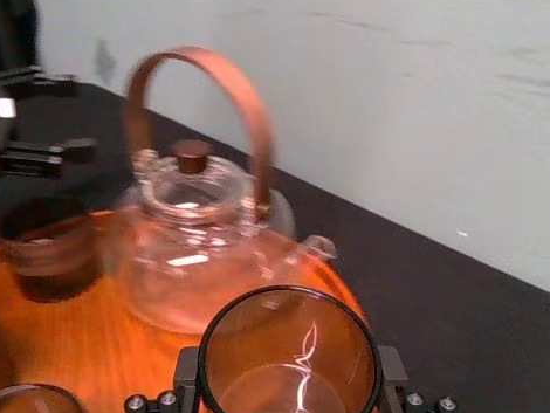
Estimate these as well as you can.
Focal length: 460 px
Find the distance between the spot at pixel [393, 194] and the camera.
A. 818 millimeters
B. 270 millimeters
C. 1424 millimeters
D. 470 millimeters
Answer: D.
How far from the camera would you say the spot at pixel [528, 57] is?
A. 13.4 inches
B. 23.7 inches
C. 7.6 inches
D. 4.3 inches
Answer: A.
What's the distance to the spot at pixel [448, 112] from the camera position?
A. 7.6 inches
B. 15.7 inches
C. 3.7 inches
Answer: B.
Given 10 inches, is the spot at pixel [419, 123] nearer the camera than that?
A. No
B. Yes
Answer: A.
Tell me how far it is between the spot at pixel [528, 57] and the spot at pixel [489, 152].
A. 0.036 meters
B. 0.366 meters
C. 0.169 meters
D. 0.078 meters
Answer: D.
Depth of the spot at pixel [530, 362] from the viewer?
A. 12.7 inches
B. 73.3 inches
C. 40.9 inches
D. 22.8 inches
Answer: A.
